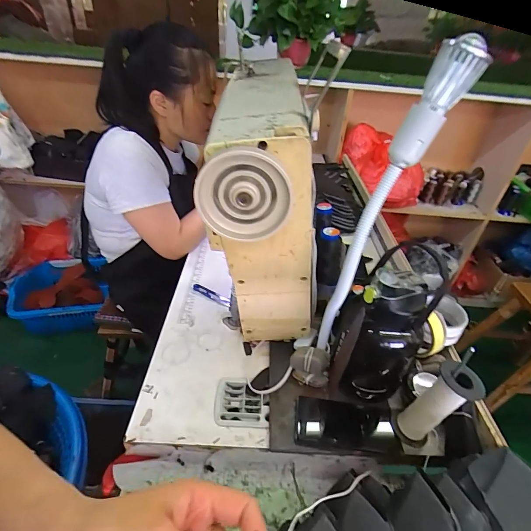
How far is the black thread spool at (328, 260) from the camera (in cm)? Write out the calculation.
Endpoints: (331, 226), (328, 286)
True span ≈ 10.6 cm
Span in pixels = √((331 − 328)² + (286 − 226)²) = 60 px
Focal length ≈ 320 px
Distance = focal length × true span ÷ span in pixels = 320 × 10.6 ÷ 60 = 56.5 cm
